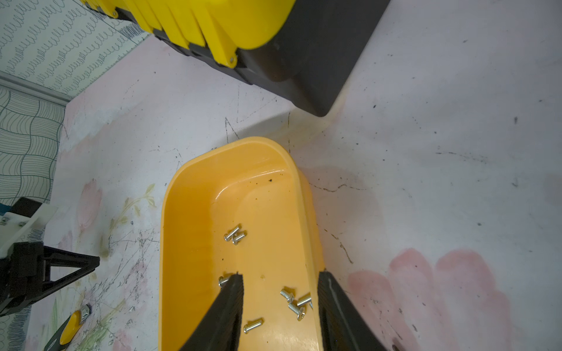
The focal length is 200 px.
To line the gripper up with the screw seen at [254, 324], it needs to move 0.025 m left.
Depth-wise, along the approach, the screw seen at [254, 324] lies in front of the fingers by 0.055 m.
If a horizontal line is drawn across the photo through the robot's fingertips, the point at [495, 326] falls below it.
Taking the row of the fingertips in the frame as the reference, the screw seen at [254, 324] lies below it.
